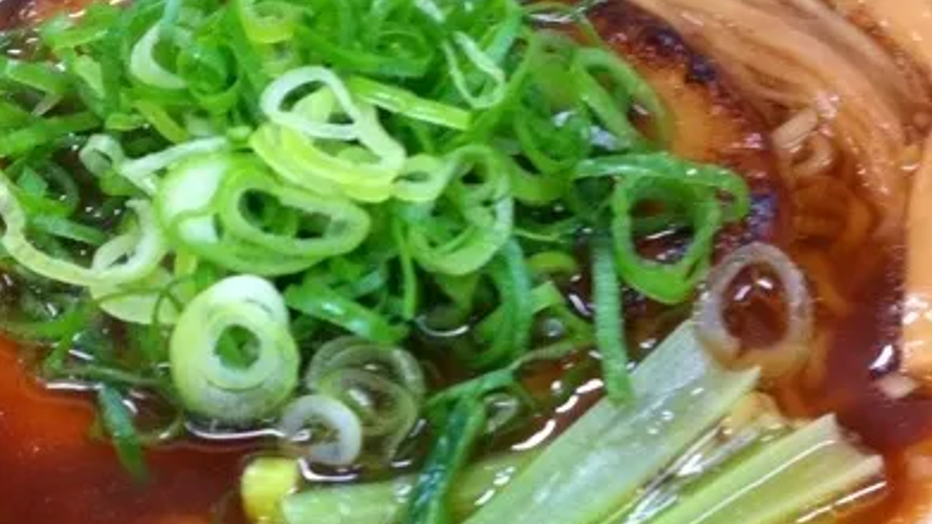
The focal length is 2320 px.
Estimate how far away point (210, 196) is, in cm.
29.6
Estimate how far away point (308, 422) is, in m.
0.29
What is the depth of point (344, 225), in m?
0.29
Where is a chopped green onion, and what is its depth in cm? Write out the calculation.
Location: (234, 353)
Edge pixels: (227, 425), (241, 275)
Size in the image = √((241 − 227)² + (425 − 275)²) = 151 px
Real size ≈ 1.9 cm
Depth = focal length × real size ÷ size in the image = 2320 × 1.9 ÷ 151 = 29.2 cm
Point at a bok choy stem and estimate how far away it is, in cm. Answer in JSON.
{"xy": [589, 472], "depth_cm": 28.7}
